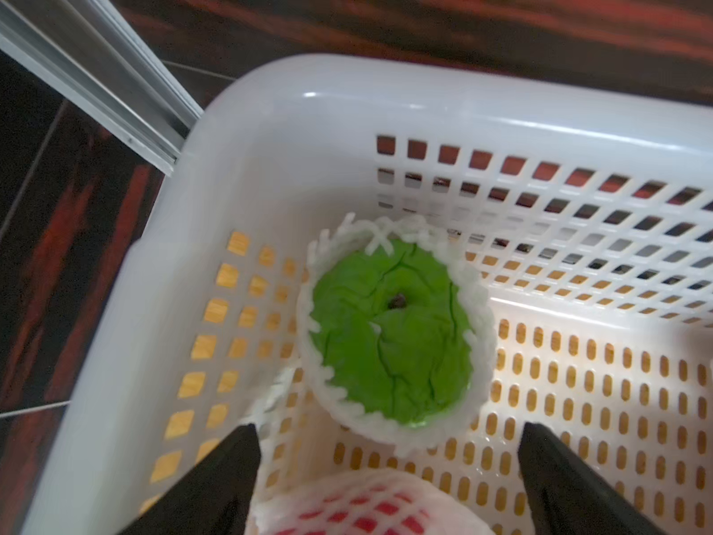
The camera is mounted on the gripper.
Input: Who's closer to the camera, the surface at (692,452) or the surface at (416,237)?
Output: The surface at (416,237).
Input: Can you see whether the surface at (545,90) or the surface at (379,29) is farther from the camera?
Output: The surface at (379,29).
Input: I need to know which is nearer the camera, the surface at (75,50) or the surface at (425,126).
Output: The surface at (425,126).
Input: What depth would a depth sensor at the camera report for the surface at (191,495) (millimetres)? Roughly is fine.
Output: 69 mm.
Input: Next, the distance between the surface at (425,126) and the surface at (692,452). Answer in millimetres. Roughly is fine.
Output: 206 mm.
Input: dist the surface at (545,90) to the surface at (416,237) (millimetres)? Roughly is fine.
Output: 57 mm.
